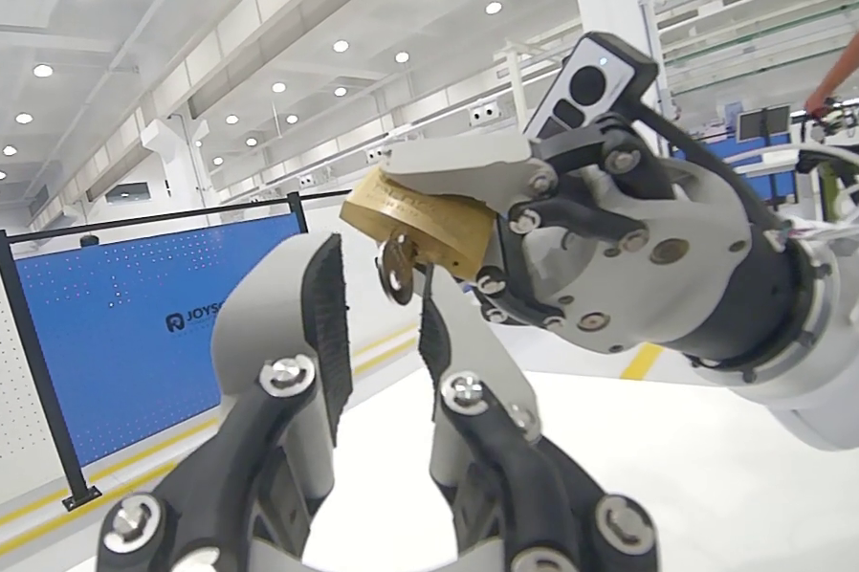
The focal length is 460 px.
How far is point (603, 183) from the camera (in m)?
0.140
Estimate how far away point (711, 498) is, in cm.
36.2
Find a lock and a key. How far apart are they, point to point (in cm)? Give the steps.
Lock: pixel (426, 217), depth ≈ 13.9 cm
Key: pixel (395, 268), depth ≈ 13.7 cm
Offset in the image plane ≈ 1.8 cm
Depth offset = 13.9 − 13.7 = 0.2 cm
Straight-line distance = √(offset in the image plane² + depth offset²) = √(1.8² + 0.2²) = 1.8 cm
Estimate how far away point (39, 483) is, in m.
1.786
